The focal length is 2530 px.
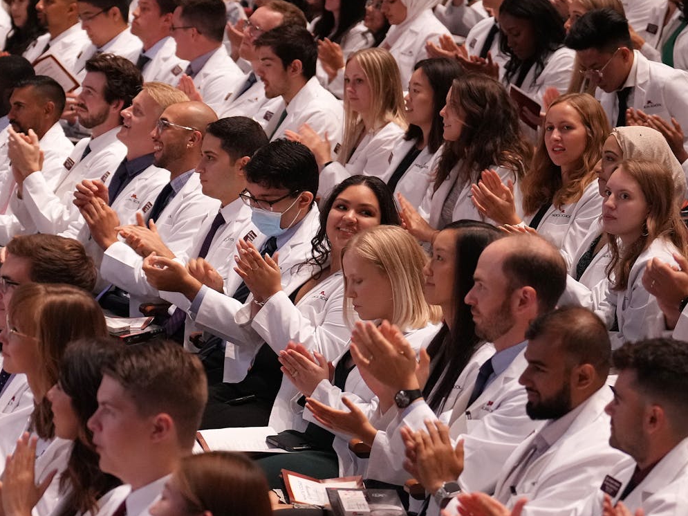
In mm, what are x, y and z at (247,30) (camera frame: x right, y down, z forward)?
(-651, -1543, 17134)

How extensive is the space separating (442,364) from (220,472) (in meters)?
3.52

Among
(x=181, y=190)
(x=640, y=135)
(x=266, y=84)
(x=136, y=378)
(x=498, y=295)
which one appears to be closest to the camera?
(x=136, y=378)

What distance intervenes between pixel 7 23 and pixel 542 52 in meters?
7.51

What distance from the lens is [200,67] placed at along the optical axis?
59.5 feet

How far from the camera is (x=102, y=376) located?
22.5 feet

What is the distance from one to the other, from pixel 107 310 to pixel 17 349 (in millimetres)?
4946

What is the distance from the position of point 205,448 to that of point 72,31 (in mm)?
11733

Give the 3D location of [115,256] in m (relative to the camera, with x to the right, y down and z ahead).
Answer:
(-1.11, -0.01, 12.24)

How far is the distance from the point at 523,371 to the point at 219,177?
491cm

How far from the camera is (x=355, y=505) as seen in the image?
25.4 ft

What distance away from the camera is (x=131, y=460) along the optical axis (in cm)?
650

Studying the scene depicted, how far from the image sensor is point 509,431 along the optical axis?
788 centimetres

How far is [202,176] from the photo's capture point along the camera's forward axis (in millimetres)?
12574

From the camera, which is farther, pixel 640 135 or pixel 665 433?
pixel 640 135

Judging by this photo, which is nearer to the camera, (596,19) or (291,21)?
(596,19)

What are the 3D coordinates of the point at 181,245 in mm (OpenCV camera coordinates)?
(-832, -66, 12953)

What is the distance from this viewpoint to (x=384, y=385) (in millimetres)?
8364

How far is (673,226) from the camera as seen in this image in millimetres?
10456

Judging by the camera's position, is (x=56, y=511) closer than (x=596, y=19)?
Yes

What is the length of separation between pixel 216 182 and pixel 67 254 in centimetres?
277

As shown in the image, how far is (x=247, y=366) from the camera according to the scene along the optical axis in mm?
11226

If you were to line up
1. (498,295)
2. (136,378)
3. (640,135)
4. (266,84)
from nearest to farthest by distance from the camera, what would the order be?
(136,378)
(498,295)
(640,135)
(266,84)
